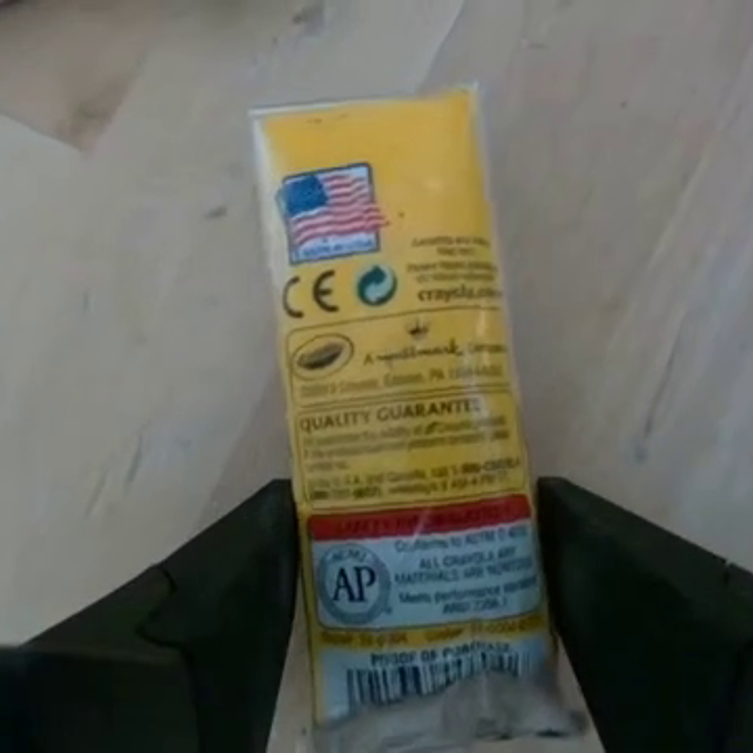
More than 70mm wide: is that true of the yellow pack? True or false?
False
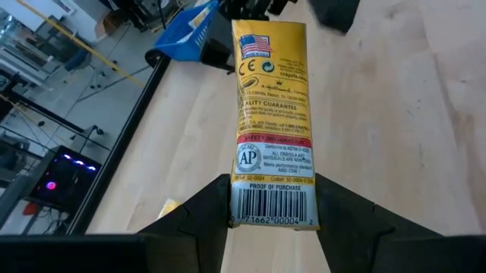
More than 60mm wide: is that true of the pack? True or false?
False
